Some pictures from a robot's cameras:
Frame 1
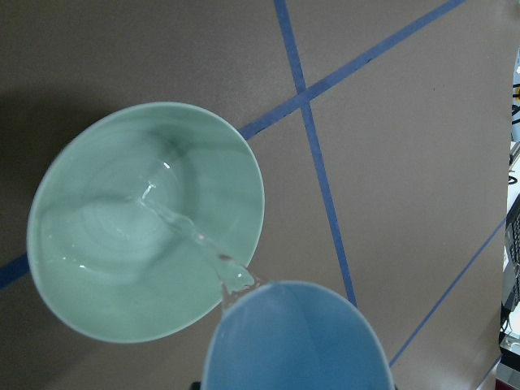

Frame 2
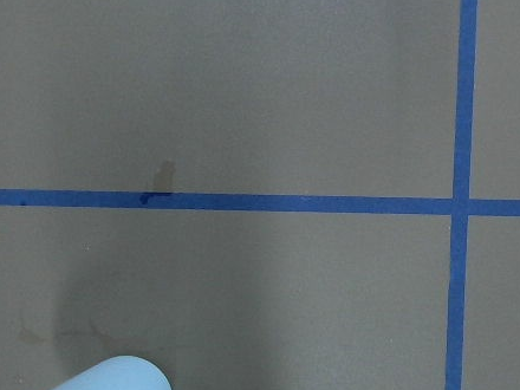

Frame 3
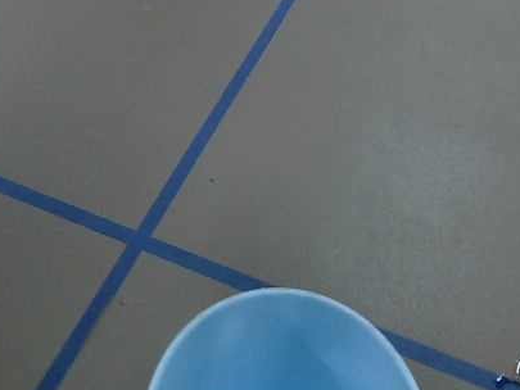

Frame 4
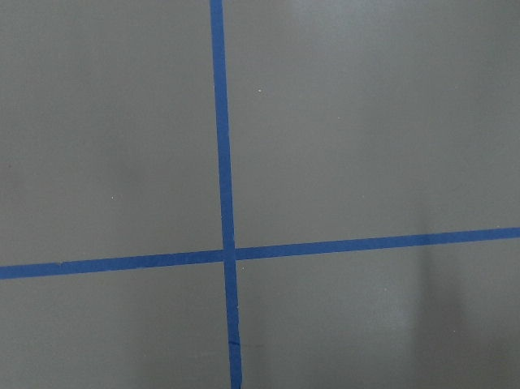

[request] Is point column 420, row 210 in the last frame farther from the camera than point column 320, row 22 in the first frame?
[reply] yes
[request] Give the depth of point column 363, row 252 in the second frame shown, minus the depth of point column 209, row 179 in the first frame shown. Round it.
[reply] 10 cm
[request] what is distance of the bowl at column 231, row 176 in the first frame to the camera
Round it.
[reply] 22 cm
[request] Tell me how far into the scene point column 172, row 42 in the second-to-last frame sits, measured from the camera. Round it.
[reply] 45 cm
